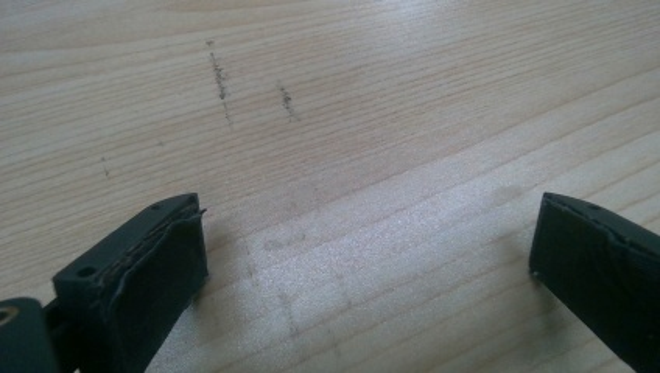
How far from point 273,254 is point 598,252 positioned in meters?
0.077

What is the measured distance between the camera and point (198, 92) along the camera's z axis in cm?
12.3

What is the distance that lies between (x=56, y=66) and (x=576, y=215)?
0.175m

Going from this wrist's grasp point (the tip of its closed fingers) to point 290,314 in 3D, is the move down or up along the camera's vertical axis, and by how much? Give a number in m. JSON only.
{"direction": "down", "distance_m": 0.028}

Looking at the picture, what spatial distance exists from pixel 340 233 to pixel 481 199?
45 mm

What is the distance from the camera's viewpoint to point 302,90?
122 millimetres

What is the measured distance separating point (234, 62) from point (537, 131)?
0.367ft

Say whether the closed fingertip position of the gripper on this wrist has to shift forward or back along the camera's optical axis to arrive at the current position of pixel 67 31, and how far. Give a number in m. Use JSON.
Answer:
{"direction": "forward", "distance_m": 0.022}

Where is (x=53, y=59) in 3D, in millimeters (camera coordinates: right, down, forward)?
(-107, -49, 130)

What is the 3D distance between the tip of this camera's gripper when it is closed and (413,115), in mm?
38

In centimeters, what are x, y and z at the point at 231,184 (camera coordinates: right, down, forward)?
(-3.2, -0.1, 10.8)

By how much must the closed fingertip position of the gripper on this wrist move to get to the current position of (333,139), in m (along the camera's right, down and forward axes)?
(-0.008, -0.024, 0.001)

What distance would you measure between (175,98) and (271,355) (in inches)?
3.65

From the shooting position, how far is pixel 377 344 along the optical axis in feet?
0.292

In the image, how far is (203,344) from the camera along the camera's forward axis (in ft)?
0.293

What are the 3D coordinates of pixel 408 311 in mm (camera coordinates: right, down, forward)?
(21, 34, 92)

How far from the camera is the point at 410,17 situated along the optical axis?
0.446ft

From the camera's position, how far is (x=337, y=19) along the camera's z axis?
0.136 m

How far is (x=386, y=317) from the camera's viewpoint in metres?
0.091

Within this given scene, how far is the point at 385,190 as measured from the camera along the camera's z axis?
106 millimetres

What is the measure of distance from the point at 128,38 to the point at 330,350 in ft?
0.453

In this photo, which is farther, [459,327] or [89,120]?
[89,120]

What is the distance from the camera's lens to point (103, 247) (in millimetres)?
60

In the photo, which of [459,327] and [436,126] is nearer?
[459,327]
